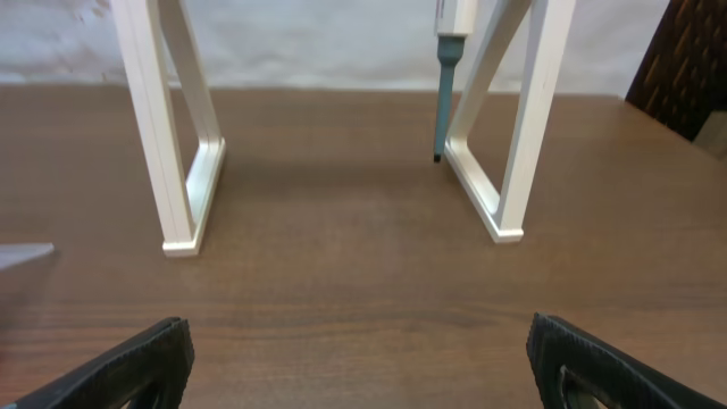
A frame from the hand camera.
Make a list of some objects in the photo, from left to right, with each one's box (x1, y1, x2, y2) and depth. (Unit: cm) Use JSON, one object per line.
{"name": "white wooden frame", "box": [111, 0, 225, 257], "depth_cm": 28.9}
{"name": "white and teal screwdriver", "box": [434, 0, 477, 162], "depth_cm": 23.3}
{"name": "white wooden frame", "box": [445, 0, 575, 243], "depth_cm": 33.7}

